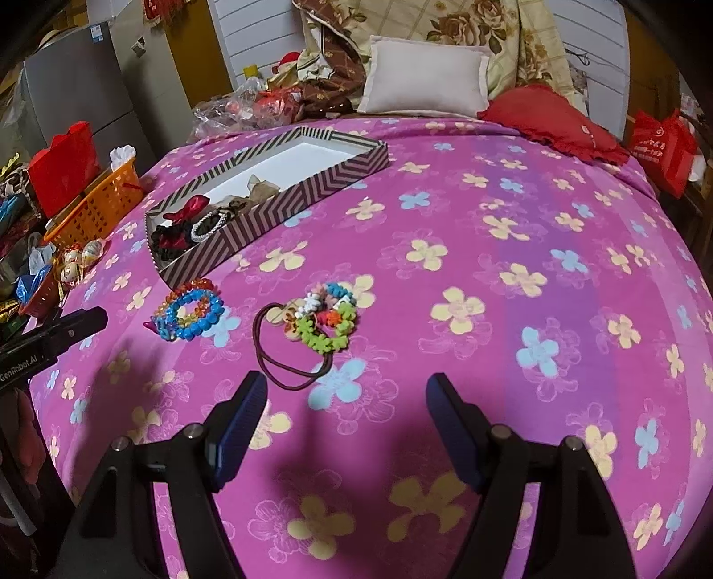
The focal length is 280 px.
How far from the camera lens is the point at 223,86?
0.915m

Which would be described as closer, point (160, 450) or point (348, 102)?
point (160, 450)

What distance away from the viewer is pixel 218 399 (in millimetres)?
175

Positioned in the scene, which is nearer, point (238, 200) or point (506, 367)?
point (506, 367)

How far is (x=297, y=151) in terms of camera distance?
437mm

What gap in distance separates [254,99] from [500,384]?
1.105 meters

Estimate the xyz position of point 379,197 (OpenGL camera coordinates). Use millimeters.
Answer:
(41, 124, -298)

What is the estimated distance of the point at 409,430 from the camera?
145 mm

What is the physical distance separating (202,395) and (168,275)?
0.435ft

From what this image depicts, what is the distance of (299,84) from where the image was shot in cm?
73.4

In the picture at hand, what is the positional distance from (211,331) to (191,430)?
160 mm

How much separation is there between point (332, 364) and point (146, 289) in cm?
26.2

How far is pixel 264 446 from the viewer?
15.0cm

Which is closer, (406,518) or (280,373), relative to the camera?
(406,518)

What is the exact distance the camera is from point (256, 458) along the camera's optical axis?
0.145 m

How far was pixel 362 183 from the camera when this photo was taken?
0.328 m

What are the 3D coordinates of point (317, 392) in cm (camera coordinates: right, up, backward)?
(-1.7, -5.7, -16.9)
